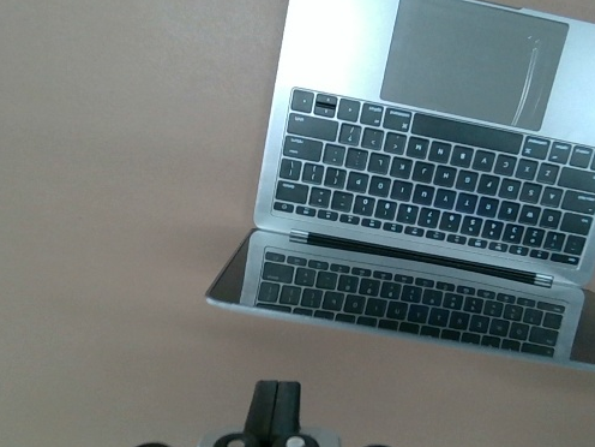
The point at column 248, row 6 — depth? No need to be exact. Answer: Around 37 cm
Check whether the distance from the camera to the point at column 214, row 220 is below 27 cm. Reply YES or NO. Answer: NO
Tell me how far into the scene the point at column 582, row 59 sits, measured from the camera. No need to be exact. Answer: Around 37 cm
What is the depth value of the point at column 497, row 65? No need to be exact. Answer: Around 37 cm
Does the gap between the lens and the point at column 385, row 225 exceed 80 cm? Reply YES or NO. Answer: NO
